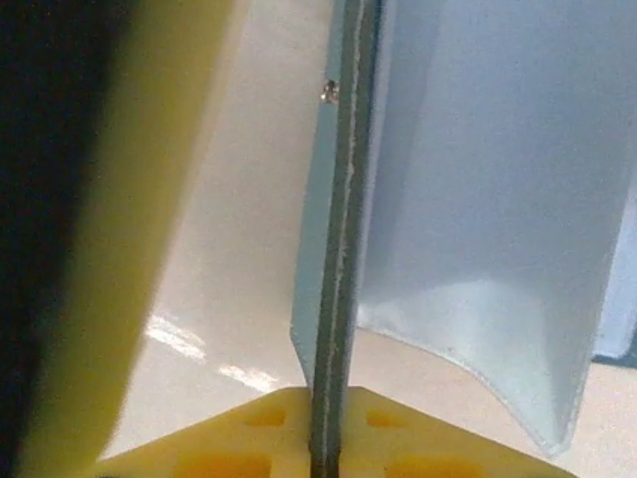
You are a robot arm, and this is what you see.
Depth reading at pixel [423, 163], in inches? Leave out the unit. 4.8
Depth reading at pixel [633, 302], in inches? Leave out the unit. 5.6
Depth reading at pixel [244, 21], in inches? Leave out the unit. 5.2
